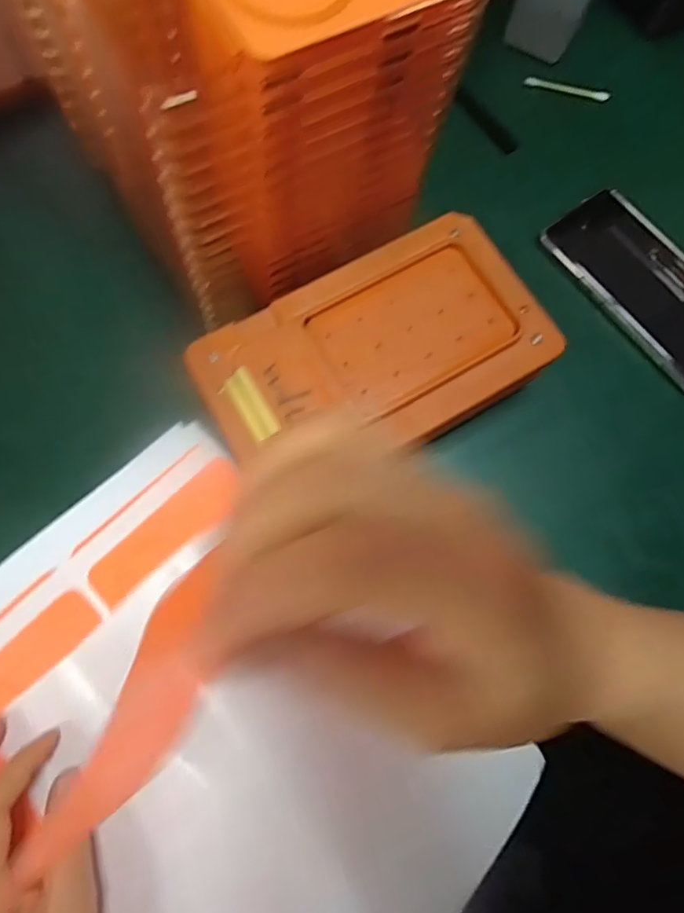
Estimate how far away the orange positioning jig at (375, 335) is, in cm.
31.0
